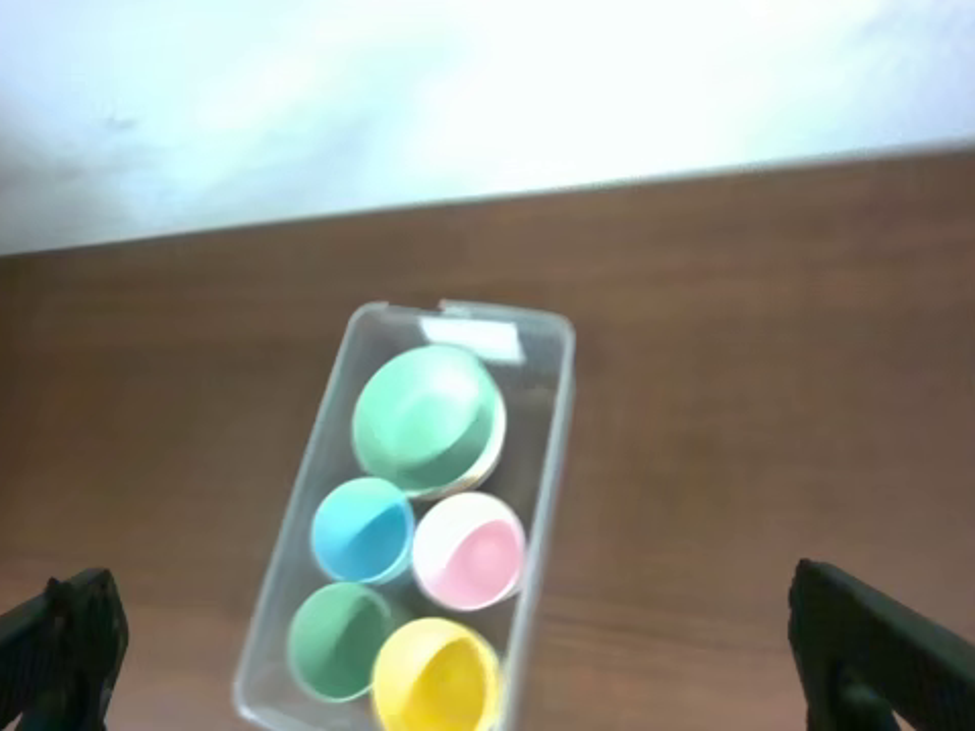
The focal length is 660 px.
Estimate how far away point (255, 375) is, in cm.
68.3
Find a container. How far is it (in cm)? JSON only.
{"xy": [515, 336], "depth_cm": 52.2}
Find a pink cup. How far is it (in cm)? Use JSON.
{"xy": [471, 540], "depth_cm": 44.5}
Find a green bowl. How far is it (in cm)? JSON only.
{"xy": [430, 406], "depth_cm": 55.8}
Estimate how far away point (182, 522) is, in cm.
63.6
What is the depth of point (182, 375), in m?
0.717
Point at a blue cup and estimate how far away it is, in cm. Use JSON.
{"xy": [361, 528], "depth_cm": 49.4}
